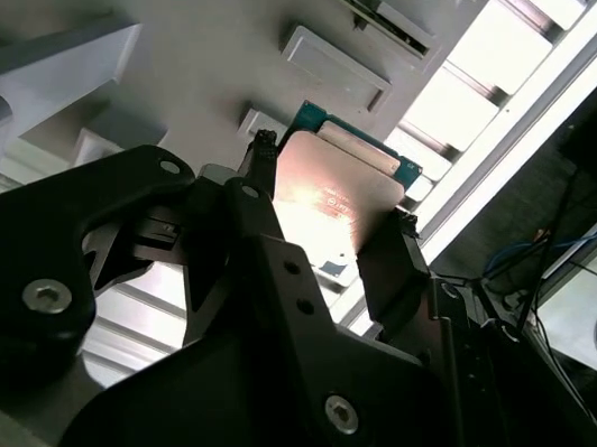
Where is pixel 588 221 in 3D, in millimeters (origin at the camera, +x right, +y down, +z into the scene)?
(721, -6, 1103)

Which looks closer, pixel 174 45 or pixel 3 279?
pixel 3 279

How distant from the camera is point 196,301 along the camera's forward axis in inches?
4.08

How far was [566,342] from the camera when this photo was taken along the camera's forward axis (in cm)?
132.2

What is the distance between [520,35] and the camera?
232 millimetres

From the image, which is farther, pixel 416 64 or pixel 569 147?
pixel 569 147

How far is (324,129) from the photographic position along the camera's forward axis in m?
0.13

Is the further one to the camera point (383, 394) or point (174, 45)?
point (174, 45)

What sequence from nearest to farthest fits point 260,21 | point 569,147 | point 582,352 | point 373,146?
point 373,146 → point 260,21 → point 569,147 → point 582,352

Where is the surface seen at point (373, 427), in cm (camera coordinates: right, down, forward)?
(1.1, 2.9, 6.3)

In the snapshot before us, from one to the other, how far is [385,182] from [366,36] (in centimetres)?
11.5

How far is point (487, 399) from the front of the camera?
80 mm

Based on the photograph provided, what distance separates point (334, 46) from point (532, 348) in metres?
0.17

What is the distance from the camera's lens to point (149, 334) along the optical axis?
0.34 meters

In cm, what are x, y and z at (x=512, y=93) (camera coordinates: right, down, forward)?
(11.9, -7.3, 24.9)

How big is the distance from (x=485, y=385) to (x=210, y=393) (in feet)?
0.17

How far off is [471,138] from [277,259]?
0.21m

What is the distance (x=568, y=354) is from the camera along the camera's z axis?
4.436 feet

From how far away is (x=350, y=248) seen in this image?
0.513 ft

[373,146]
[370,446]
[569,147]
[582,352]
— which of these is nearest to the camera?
[370,446]

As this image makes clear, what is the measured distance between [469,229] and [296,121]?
4.124 ft

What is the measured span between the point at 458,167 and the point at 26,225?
0.807 feet

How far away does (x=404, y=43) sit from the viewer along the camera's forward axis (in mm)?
203
